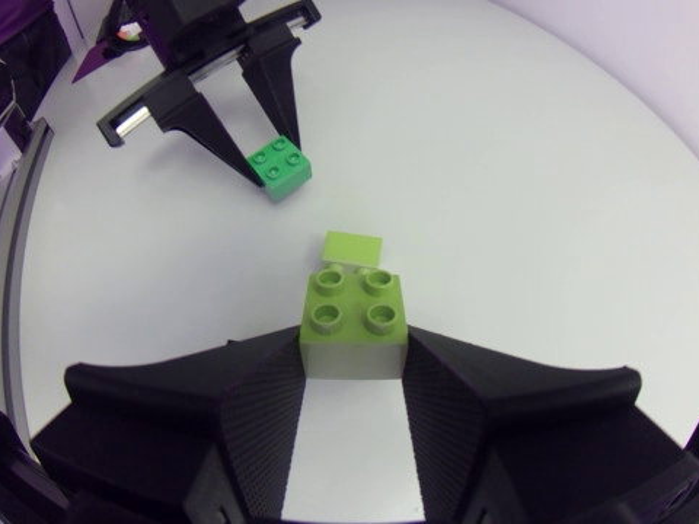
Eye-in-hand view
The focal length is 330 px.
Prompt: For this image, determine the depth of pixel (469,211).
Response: 22.9 cm.

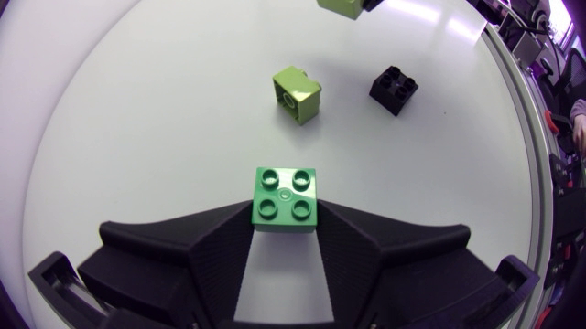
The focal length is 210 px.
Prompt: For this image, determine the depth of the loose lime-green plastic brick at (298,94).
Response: 13.4 cm.

